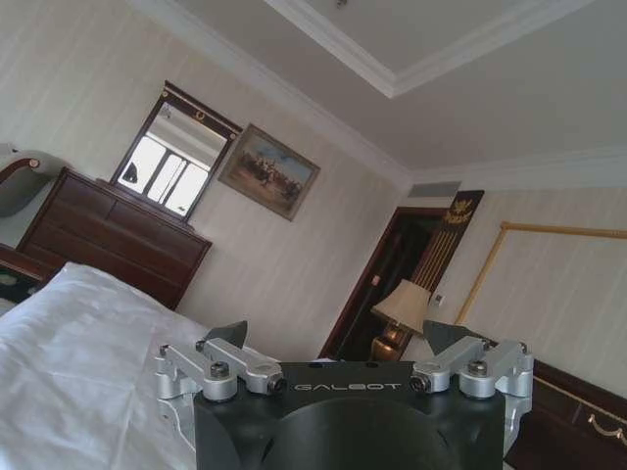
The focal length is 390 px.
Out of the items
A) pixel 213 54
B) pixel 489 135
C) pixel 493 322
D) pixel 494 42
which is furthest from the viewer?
pixel 213 54

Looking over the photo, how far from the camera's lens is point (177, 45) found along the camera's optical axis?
127.95 inches

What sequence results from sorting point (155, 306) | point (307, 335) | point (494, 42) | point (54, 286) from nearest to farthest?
point (54, 286), point (155, 306), point (494, 42), point (307, 335)

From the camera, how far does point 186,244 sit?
2.990 m

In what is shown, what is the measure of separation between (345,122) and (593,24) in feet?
7.542

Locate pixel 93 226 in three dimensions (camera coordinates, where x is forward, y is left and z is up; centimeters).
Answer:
(274.6, 158.5, 9.9)

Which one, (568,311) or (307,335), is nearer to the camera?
(568,311)

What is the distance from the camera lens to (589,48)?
1.735 meters

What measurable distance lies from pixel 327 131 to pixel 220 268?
165.9 cm

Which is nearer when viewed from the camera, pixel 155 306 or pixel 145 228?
pixel 155 306

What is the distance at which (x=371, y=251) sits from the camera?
159.92 inches

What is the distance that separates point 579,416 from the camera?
170.3 cm

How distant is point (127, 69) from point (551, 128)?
3.166m

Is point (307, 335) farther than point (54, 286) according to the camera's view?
Yes

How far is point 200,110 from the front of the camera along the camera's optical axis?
3267mm

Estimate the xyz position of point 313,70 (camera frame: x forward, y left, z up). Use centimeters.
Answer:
(310.3, 1.8, 137.4)

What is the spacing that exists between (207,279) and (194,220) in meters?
0.544

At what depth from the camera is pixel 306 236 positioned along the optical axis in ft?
12.470

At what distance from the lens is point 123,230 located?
282.1 centimetres

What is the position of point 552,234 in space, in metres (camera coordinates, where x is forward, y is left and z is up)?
(2.325, -1.433, 0.036)

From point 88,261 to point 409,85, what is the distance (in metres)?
2.598

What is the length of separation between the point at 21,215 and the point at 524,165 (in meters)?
3.780

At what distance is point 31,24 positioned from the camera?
2891mm
